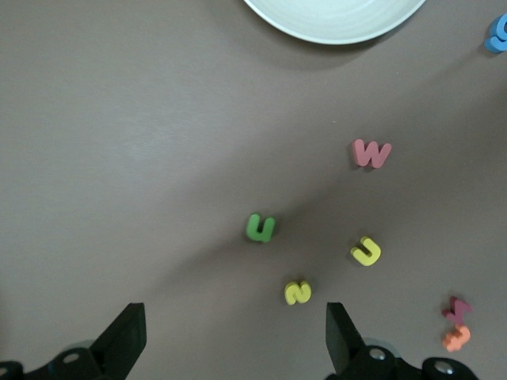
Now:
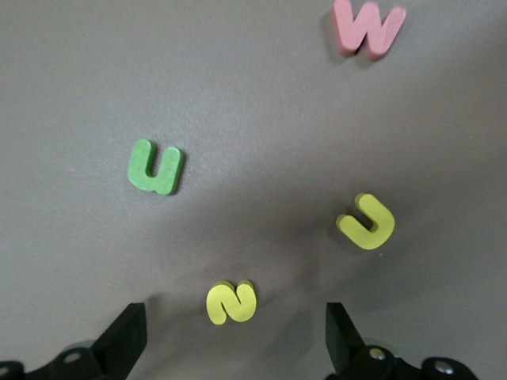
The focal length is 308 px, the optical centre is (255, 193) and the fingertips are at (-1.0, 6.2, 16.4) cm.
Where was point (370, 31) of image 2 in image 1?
[373, 156]
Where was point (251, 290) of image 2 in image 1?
[308, 287]
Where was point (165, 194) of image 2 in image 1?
[266, 242]
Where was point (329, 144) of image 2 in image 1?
[348, 210]
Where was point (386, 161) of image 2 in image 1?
[377, 220]
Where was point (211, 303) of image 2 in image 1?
[287, 294]
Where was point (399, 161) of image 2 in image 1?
[384, 219]
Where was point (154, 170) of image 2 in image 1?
[258, 228]
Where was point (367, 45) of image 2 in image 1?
[371, 163]
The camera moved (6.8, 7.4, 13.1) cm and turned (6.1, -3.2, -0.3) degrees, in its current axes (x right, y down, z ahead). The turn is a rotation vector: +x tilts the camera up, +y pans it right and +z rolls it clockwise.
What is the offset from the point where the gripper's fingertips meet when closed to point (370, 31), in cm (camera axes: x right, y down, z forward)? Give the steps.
Match in image 1: (373, 156)
Lens distortion: small
Corrected for the turn = (373, 156) rotated by (-6.1, 3.2, 0.3) degrees = (392, 189)
Parallax in y = 189 − 31 = 158 px
Pixels from centre = 189 − 193 = -4 px
Depth = (focal length × move down − pixels from centre × move ahead) / parallax = (308 × 7.4 − (-4) × 13.1) / 158 = (2279.2 − (-52.4)) / 158 = 2331.6 / 158 = 14.8 cm
Right of the camera = (x − centre x) × depth / focal length = (370 − 255) × 14.8 / 308 = 5.5 cm
Down from the camera = (y − centre y) × depth / focal length = (31 − 193) × 14.8 / 308 = -7.8 cm
From the fingertips = (right, down, depth) − fingertips = (5.5, -7.8, 14.8) − (-1.0, 6.2, 16.4) = (6.5, -14.0, -1.6) cm
Between the fingers? no
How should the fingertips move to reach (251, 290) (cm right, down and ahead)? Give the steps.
Match in image 1: (308, 287)
Lens distortion: small
Corrected for the turn = (308, 287) rotated by (-6.1, 3.2, 0.3) degrees = (328, 326)
Parallax in x = 328 − 251 = 77 px
Pixels from centre = 328 − 255 = 73 px
Depth = (focal length × move right − pixels from centre × move ahead) / parallax = (308 × 6.8 − 73 × 13.1) / 77 = (2094.4 − 956.3) / 77 = 1138.1 / 77 = 14.8 cm
Right of the camera = (x − centre x) × depth / focal length = (251 − 255) × 14.8 / 308 = -0.2 cm
Down from the camera = (y − centre y) × depth / focal length = (290 − 193) × 14.8 / 308 = 4.7 cm
From the fingertips = (right, down, depth) − fingertips = (-0.2, 4.7, 14.8) − (-1.0, 6.2, 16.4) = (0.8, -1.5, -1.6) cm
Between the fingers? maybe
